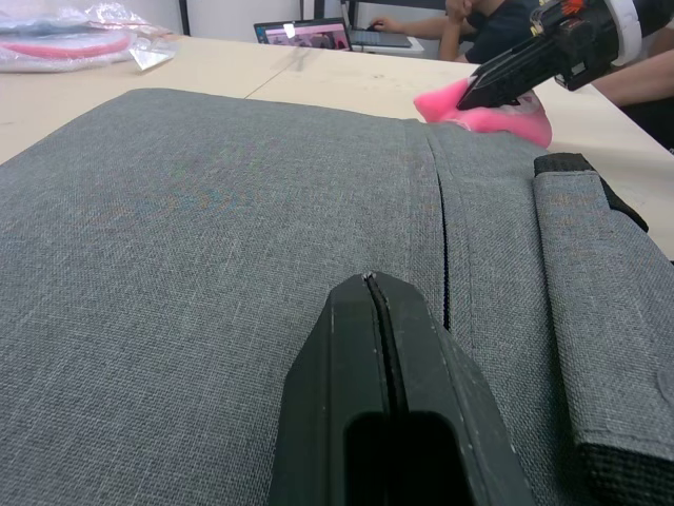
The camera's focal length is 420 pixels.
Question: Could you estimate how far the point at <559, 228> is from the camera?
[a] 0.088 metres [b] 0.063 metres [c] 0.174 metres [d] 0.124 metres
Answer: d

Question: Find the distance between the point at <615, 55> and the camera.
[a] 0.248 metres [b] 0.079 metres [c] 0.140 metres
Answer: a

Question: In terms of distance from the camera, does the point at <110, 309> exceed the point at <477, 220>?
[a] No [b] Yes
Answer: a

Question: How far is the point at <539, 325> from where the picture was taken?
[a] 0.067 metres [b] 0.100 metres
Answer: b

